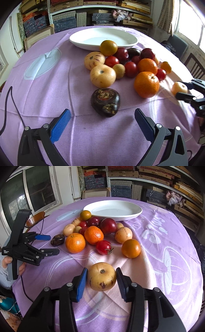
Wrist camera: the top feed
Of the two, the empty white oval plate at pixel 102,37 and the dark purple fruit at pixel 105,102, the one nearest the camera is the dark purple fruit.
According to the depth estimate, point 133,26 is 1055 mm from the camera.
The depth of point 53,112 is 110 mm.
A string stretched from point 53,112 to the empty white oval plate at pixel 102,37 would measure 329 mm.
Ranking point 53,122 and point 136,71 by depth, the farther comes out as point 136,71.
